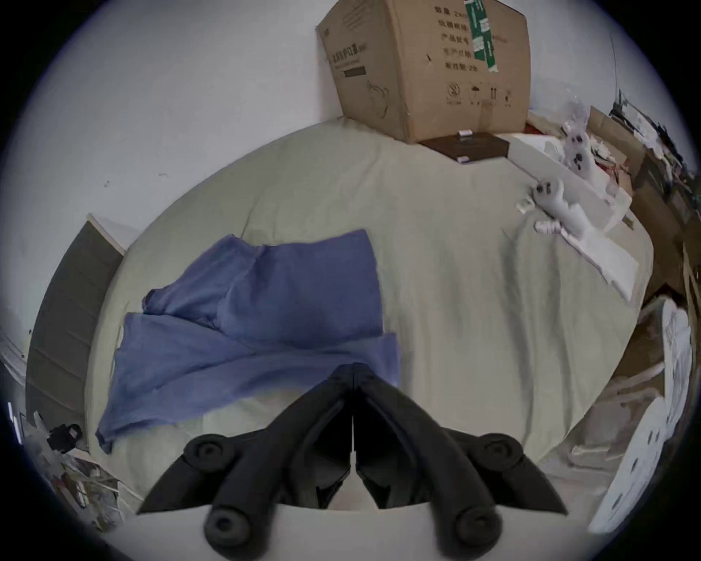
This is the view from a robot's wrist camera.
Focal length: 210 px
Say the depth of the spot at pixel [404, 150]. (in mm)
414 mm
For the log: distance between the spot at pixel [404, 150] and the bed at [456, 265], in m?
0.348 m
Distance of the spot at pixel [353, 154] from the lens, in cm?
44.4 cm
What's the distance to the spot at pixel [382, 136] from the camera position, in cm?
49.4 cm
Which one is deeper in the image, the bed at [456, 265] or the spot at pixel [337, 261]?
the spot at pixel [337, 261]
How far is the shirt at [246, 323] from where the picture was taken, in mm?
227 mm
